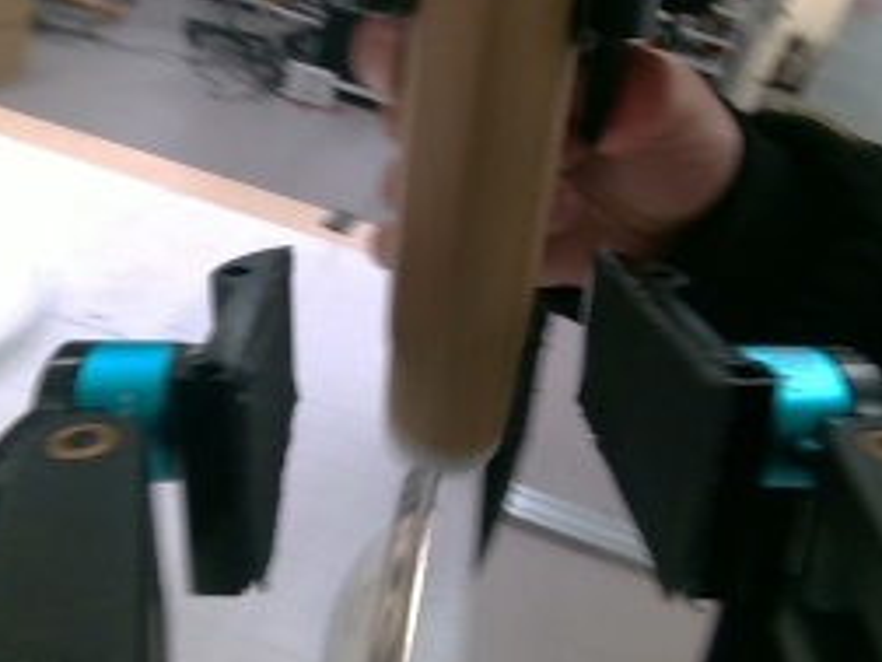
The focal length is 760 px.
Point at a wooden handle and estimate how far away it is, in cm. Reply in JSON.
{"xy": [488, 61], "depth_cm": 8.3}
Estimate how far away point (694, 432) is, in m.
0.076
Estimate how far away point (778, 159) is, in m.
0.212
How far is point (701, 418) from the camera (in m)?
0.075
